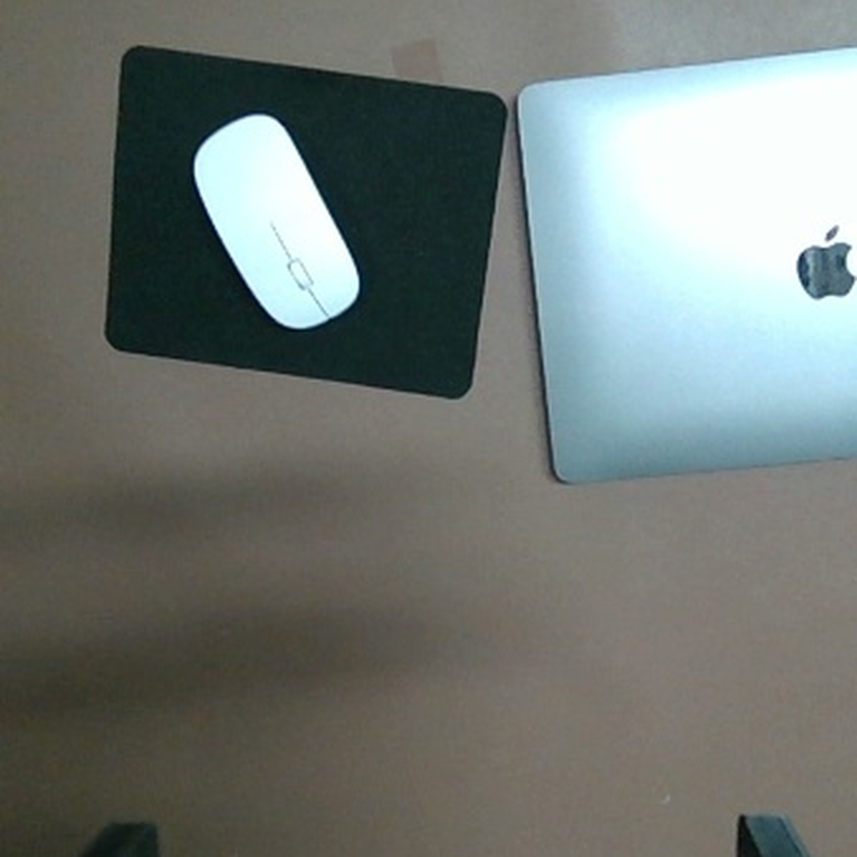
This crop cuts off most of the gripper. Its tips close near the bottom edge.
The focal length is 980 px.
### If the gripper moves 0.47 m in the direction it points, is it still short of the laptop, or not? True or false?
false

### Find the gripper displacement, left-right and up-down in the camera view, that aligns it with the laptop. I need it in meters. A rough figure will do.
0.17 m to the right / 0.14 m up

